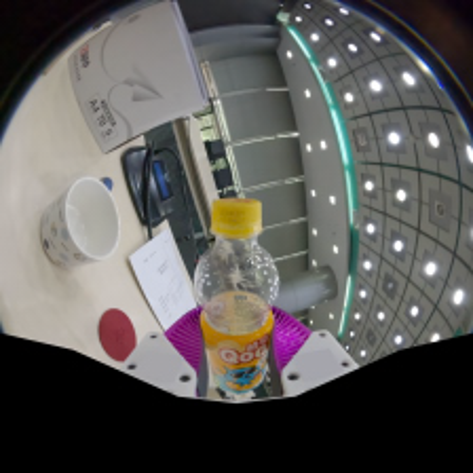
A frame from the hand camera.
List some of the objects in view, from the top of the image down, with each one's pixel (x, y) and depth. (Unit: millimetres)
black desk telephone: [161, 193]; 443 mm
white paper sheet: [161, 277]; 411 mm
red round coaster: [117, 334]; 212 mm

